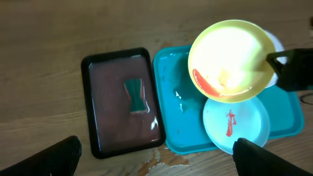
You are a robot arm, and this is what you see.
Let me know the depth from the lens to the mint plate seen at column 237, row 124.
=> The mint plate seen at column 237, row 124 sits about 0.445 m away.
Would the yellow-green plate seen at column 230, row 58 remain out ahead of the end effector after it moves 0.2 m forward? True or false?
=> true
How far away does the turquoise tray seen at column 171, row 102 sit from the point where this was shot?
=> About 0.455 m.
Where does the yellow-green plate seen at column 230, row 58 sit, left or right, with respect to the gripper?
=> Looks like right.
